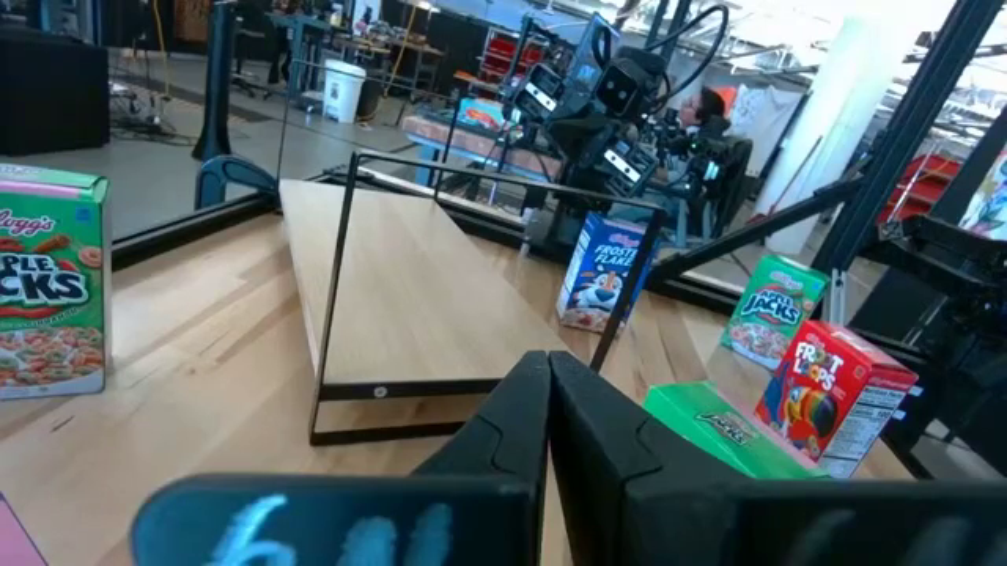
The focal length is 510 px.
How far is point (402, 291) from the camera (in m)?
0.425
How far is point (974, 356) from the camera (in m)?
0.722
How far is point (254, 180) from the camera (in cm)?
62.1
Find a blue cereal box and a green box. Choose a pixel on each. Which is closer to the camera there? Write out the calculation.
Blue cereal box: at (609, 238), depth ≈ 52.9 cm
Green box: at (784, 290), depth ≈ 58.9 cm
Comparison: 52.9 < 58.9
Closer to the camera: blue cereal box
